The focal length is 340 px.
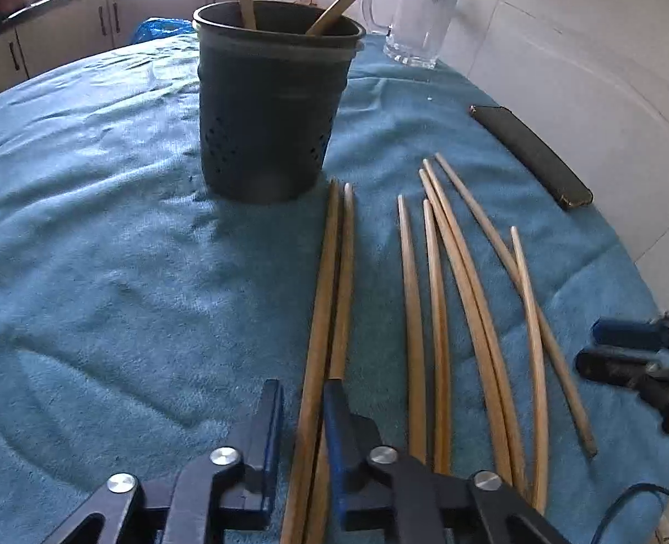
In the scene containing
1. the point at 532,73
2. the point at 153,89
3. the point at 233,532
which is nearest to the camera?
the point at 233,532

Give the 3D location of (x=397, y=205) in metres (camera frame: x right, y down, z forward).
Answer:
(0.040, -0.042, 0.212)

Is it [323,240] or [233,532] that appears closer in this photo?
[233,532]

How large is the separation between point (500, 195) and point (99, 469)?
0.313m

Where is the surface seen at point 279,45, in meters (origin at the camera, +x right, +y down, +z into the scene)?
(-0.019, -0.090, 0.110)

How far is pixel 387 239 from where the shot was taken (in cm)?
19.3

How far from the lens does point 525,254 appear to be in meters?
0.217

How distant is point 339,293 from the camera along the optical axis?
161 millimetres

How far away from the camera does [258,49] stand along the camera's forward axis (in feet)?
0.364

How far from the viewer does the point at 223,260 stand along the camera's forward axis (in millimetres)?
161

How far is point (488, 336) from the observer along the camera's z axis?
162 mm

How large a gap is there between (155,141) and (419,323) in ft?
0.700

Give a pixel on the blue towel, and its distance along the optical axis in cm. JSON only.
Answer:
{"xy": [86, 277], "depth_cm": 13.9}

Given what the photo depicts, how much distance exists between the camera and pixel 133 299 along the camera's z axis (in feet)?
0.456

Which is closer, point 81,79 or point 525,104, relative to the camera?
point 81,79

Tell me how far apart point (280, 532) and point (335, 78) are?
0.629 ft

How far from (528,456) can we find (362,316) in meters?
0.115

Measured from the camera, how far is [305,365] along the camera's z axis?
0.140 metres
